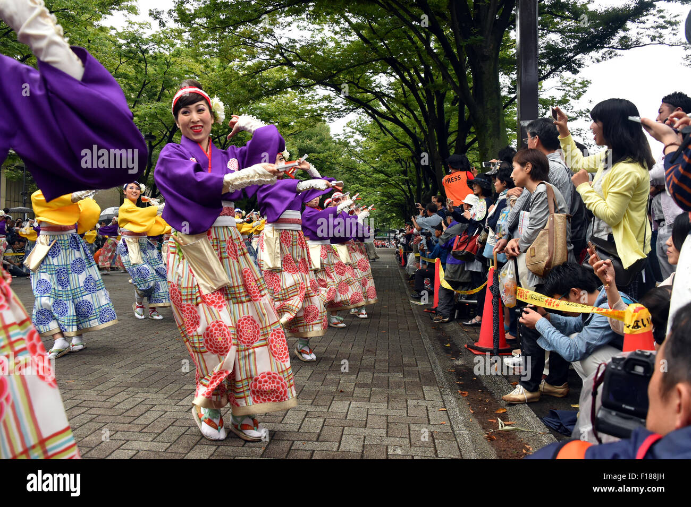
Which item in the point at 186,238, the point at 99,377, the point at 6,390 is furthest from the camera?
the point at 99,377

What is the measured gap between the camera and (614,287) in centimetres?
292

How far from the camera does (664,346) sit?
1.28 meters

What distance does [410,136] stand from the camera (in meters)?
18.1

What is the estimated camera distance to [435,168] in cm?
1493

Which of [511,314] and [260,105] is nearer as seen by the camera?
[511,314]

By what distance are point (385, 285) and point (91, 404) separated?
40.7ft

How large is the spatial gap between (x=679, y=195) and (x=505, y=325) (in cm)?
440

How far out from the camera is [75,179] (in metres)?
1.58

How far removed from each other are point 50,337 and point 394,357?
13.4ft

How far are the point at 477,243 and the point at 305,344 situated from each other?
9.56ft

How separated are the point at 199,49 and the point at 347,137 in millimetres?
13705

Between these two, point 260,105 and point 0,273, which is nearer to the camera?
point 0,273

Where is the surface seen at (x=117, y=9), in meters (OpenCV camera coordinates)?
(-7.66, -8.21, 17.12)

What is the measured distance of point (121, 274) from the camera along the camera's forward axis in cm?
2061

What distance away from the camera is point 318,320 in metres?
5.84

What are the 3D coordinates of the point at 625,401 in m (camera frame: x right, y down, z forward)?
(0.76, 0.40, 1.39)

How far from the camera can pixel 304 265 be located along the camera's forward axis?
6234 millimetres

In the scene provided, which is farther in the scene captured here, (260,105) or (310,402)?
(260,105)

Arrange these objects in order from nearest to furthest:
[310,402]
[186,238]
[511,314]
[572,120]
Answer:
[186,238]
[310,402]
[511,314]
[572,120]

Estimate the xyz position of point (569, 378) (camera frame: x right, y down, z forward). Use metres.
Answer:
(2.11, 1.18, 4.80)

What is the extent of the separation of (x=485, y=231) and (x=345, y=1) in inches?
247

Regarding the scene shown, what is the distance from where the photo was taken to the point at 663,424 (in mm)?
1211
